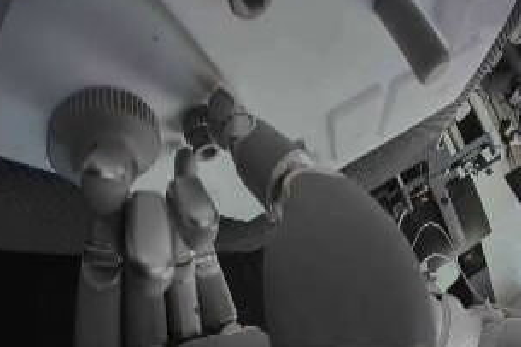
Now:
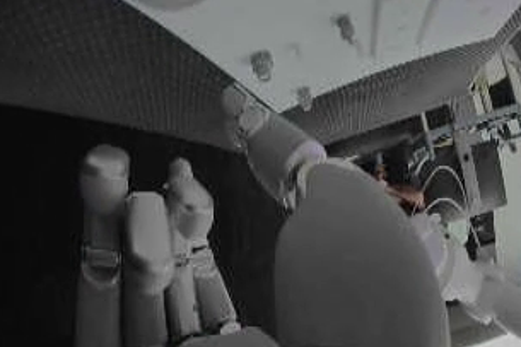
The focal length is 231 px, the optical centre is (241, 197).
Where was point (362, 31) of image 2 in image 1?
[319, 147]
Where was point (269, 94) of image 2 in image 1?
[233, 215]
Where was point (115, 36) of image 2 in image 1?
[67, 200]
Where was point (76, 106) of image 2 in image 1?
[42, 248]
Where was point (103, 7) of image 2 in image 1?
[49, 182]
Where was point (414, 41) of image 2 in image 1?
[374, 135]
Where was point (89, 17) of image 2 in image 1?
[38, 189]
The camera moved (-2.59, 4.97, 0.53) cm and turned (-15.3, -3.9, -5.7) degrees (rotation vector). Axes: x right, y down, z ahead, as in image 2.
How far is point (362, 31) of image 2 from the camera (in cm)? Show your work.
Match in image 1: (319, 147)
Lens distortion: too large to triangulate
Depth ≈ 20.3 cm
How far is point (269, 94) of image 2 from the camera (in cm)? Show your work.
Match in image 1: (233, 215)
Lens distortion: too large to triangulate
Depth ≈ 31.0 cm
